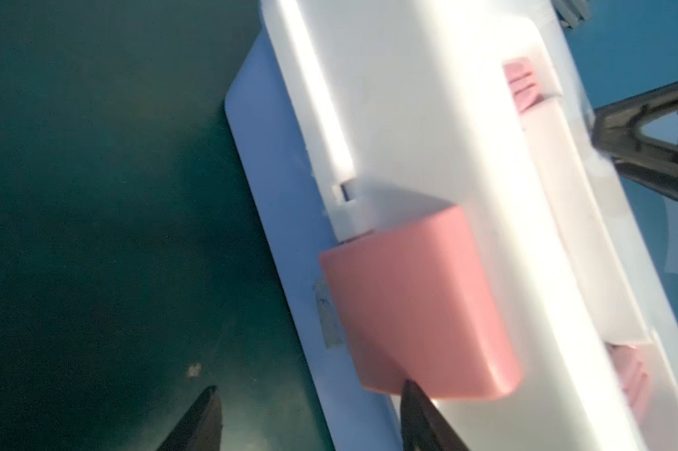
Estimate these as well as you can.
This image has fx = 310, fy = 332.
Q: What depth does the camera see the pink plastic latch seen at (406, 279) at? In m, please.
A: 0.090 m.
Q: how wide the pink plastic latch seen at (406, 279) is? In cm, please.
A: 4.8 cm.
